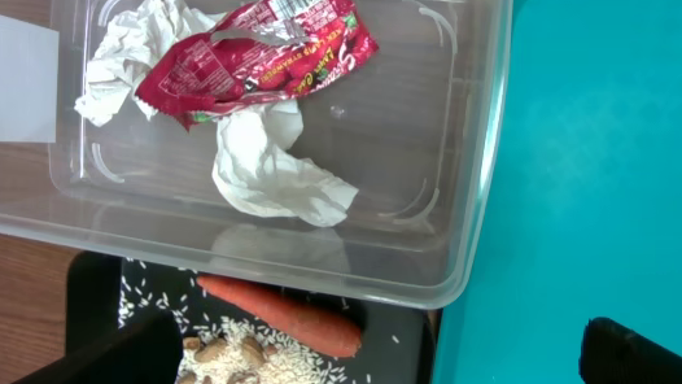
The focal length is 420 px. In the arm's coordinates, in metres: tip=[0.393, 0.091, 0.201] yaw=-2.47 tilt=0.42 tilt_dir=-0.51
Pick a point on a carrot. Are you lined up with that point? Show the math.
Carrot: pixel (284, 313)
Where the gripper would land: (429, 213)
Error right in the image ~ -0.100 m
Error up in the image ~ -0.071 m
Image right, in the arm's axes = (cos(yaw), sin(yaw)) = (cos(-2.47), sin(-2.47)) = (-0.783, -0.622)
Image up, in the arm's axes = (-sin(yaw), cos(yaw)) = (0.622, -0.783)
Move = error right * image right + error up * image up = -0.100 * (-0.783, -0.622) + (-0.071) * (0.622, -0.783) = (0.034, 0.118) m
Target = tip + move = (0.393, 0.091) + (0.034, 0.118) = (0.427, 0.209) m
Length of the move = sqrt(0.034**2 + 0.118**2) = 0.123 m
Lined up (within 0.02 m)? 0.123 >= 0.02, so no
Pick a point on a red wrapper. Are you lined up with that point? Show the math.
Red wrapper: pixel (252, 60)
Where the gripper would land: (429, 213)
Error right in the image ~ -0.108 m
Error up in the image ~ 0.099 m
Image right, in the arm's axes = (cos(yaw), sin(yaw)) = (cos(-2.47), sin(-2.47)) = (-0.783, -0.622)
Image up, in the arm's axes = (-sin(yaw), cos(yaw)) = (0.622, -0.783)
Move = error right * image right + error up * image up = -0.108 * (-0.783, -0.622) + 0.099 * (0.622, -0.783) = (0.146, -0.010) m
Target = tip + move = (0.393, 0.091) + (0.146, -0.010) = (0.539, 0.081) m
Length of the move = sqrt(0.146**2 + (-0.010)**2) = 0.146 m
Lined up (within 0.02 m)? 0.146 >= 0.02, so no
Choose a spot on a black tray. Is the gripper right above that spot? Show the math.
Black tray: pixel (407, 358)
Where the gripper would land: (429, 213)
Error right in the image ~ -0.014 m
Error up in the image ~ -0.108 m
Image right, in the arm's axes = (cos(yaw), sin(yaw)) = (cos(-2.47), sin(-2.47)) = (-0.783, -0.622)
Image up, in the arm's axes = (-sin(yaw), cos(yaw)) = (0.622, -0.783)
Move = error right * image right + error up * image up = -0.014 * (-0.783, -0.622) + (-0.108) * (0.622, -0.783) = (-0.056, 0.093) m
Target = tip + move = (0.393, 0.091) + (-0.056, 0.093) = (0.337, 0.184) m
Length of the move = sqrt((-0.056)**2 + 0.093**2) = 0.109 m
Lined up (within 0.02 m)? 0.109 >= 0.02, so no
